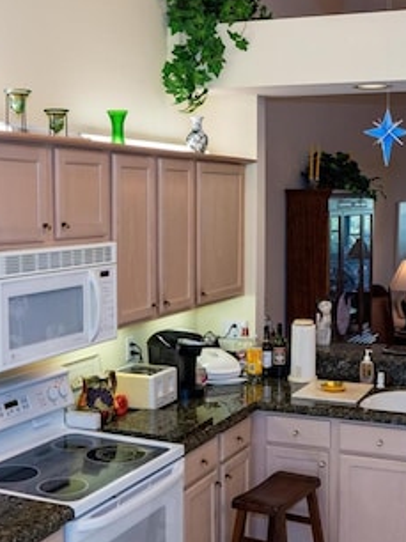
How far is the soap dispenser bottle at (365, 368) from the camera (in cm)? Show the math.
Endpoints: (367, 347), (367, 383)
Actual span ~ 19.2 cm
Span in the image = 383 - 347 = 36 px
Focal length ~ 800 px
Distance = focal length * actual span / span in the image = 800 * 19.2 / 36 = 426.7 cm
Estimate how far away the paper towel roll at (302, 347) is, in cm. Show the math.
Endpoints: (302, 318), (302, 384)
Actual span ~ 35.3 cm
Span in the image = 384 - 318 = 66 px
Distance = focal length * actual span / span in the image = 800 * 35.3 / 66 = 427.9 cm
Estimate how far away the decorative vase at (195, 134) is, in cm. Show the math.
Endpoints: (197, 114), (197, 153)
Actual span ~ 20.2 cm
Span in the image = 153 - 114 = 39 px
Distance = focal length * actual span / span in the image = 800 * 20.2 / 39 = 414.4 cm
